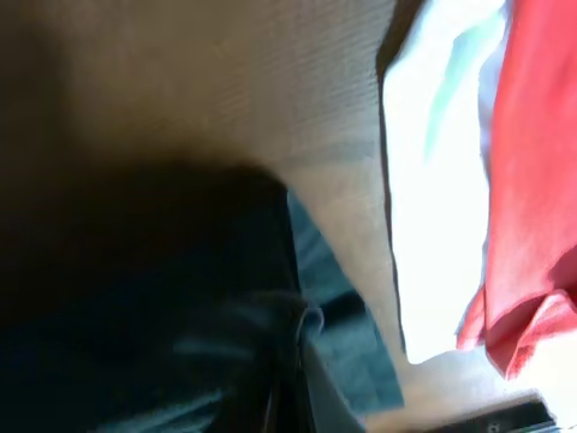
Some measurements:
pixel (x=315, y=188) camera range: 18.5 cm
range to pixel (x=442, y=409): 34.5 cm
pixel (x=382, y=248) vs pixel (x=549, y=383) farther: pixel (x=549, y=383)
pixel (x=297, y=28) distance from lens: 14.1 cm
farthest of pixel (x=130, y=221) and pixel (x=244, y=89): pixel (x=130, y=221)
Euclidean distance pixel (x=382, y=248) to pixel (x=315, y=188): 5.7 cm
